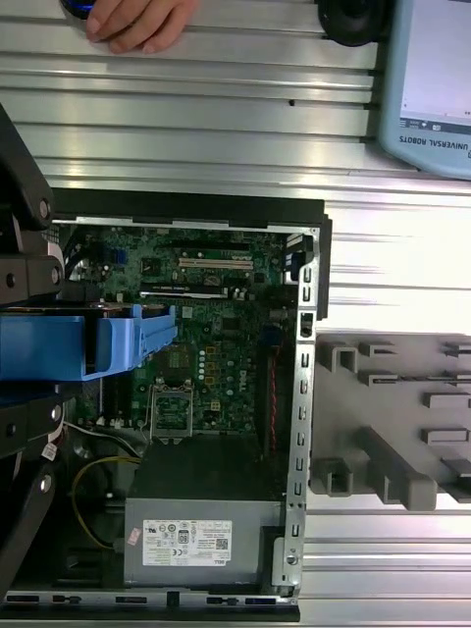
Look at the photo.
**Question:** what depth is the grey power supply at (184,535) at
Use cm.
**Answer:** 34.0 centimetres or so.

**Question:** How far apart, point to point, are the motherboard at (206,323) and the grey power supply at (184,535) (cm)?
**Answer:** Around 22.5 centimetres.

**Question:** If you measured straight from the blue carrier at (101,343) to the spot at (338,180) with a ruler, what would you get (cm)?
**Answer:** ~43.0 centimetres

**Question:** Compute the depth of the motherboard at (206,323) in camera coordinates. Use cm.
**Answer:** Estimated at 46.9 centimetres.

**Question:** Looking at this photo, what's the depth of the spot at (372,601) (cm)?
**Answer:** 52.1 centimetres.

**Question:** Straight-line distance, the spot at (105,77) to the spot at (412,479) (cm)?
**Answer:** About 55.3 centimetres.

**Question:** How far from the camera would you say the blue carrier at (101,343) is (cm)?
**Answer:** Around 12.8 centimetres.

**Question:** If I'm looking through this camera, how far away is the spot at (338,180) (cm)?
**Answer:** I'd estimate 47.9 centimetres.

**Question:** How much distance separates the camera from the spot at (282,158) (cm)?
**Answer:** Close to 47.6 centimetres.

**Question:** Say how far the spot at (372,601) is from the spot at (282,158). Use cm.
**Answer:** I'd say 59.6 centimetres.

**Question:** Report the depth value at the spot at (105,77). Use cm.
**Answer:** Close to 46.2 centimetres.

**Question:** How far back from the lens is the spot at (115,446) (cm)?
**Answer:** It's roughly 48.3 centimetres from the lens.

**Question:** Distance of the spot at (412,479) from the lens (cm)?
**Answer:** 36.1 centimetres, roughly.

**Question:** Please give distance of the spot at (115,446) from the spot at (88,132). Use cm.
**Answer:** Somewhere around 38.5 centimetres.

